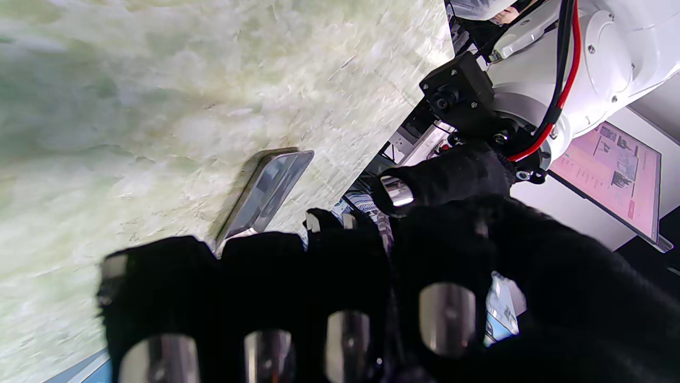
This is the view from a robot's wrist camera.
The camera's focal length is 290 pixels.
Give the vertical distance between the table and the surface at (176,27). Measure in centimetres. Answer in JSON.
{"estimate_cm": 0.0}
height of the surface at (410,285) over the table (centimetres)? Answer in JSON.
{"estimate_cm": 20.1}
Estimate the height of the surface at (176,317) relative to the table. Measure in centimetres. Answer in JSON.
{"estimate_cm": 16.5}
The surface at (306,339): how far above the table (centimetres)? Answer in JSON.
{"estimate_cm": 19.1}
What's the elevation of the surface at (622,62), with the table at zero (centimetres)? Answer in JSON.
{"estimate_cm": 23.0}
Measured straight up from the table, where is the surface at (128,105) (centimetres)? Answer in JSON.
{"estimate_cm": 0.0}
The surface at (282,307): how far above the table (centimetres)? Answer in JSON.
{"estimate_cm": 18.1}
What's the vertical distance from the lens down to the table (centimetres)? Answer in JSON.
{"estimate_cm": 18.6}
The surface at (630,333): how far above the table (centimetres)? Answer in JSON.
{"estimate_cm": 24.5}
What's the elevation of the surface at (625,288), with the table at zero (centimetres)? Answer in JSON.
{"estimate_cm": 24.2}
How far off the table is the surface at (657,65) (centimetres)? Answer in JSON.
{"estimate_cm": 25.2}
